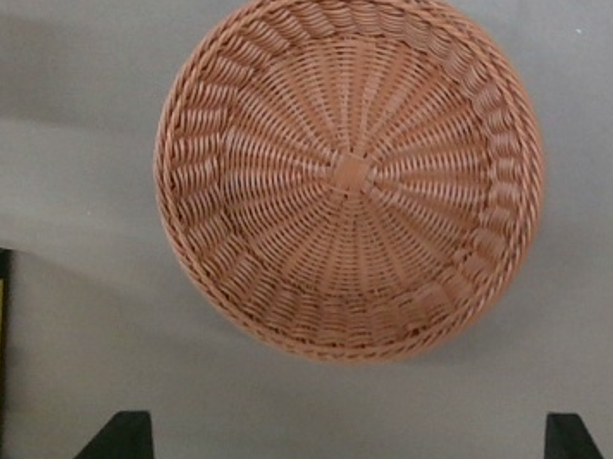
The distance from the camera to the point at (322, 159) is 54 cm.
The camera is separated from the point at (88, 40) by 57 cm.
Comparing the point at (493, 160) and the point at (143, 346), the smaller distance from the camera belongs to the point at (493, 160).
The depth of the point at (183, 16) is 55 cm.
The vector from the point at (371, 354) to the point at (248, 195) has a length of 16 cm.
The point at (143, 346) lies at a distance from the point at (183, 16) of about 29 cm.
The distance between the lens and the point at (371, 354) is 53 cm.
